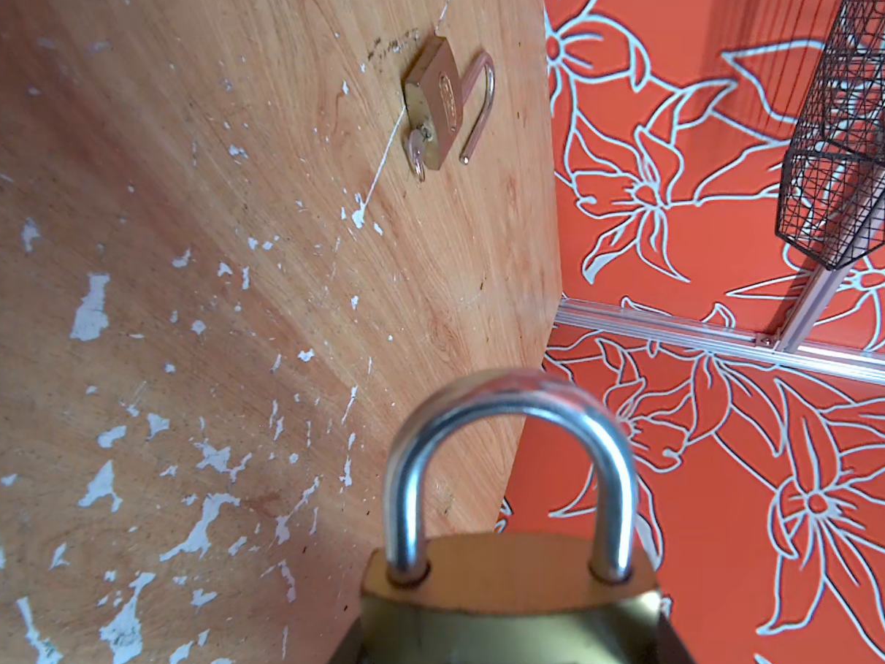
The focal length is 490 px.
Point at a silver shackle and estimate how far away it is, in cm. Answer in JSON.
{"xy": [504, 391], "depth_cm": 6.9}
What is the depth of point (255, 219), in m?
0.202
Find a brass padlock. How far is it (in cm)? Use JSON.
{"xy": [509, 625], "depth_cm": 7.1}
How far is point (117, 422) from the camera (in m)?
0.162
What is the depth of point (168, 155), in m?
0.163
